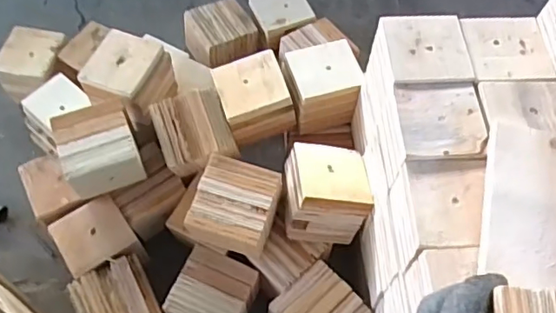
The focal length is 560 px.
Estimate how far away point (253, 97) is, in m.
0.751
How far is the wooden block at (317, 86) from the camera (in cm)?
80.1
